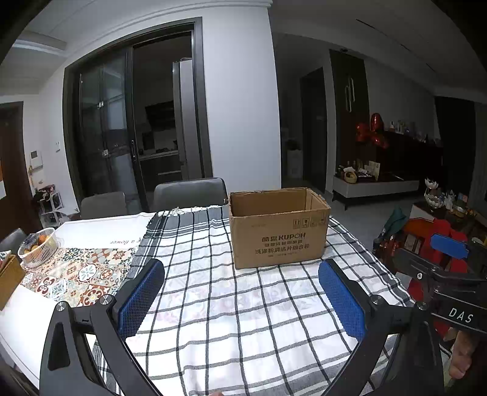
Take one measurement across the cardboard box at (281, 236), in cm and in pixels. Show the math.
Physical size ~ 20.7 cm
Edges: (278, 189), (283, 264)
Size in pixels = sqrt((283 - 278)**2 + (264 - 189)**2) = 75 px
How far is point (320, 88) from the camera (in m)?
2.38
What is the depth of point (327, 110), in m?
2.35
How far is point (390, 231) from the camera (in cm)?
50.7
